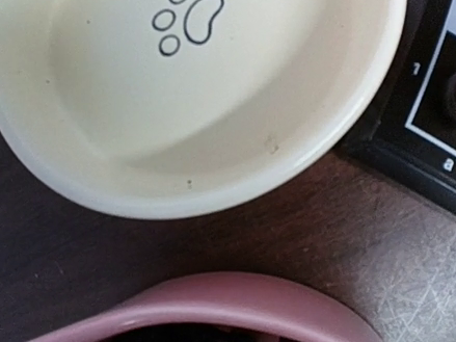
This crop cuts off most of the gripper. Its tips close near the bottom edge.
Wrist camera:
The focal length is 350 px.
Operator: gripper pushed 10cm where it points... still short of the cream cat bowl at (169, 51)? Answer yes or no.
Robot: no
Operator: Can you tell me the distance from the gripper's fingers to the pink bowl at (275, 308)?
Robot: I estimate 0.032m.
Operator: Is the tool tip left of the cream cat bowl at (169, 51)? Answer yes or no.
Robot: no
